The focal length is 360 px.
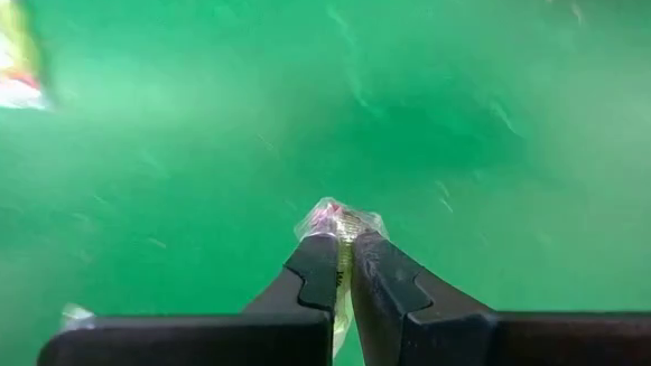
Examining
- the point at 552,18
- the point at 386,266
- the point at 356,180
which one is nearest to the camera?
the point at 386,266

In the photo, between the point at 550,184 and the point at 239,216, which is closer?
the point at 550,184

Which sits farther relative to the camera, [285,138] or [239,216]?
[239,216]

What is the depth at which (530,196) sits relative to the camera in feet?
0.54

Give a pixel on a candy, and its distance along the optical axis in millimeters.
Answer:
(341, 221), 103 millimeters

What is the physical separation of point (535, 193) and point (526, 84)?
1.90 inches

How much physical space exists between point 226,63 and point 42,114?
137mm

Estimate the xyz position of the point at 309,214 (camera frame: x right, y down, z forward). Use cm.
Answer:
(-0.9, 1.7, 19.6)

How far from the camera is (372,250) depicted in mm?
84

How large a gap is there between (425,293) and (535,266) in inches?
5.42

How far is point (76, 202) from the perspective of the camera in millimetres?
238

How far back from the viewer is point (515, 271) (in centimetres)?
17.7

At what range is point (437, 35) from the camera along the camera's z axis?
0.15 metres

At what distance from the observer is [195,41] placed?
0.601 ft

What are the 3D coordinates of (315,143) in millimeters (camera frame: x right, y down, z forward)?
(-5, -20, 183)

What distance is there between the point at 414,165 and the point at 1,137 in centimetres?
27.1

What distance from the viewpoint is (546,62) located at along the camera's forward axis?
14.8 centimetres

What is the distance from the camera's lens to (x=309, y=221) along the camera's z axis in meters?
0.20
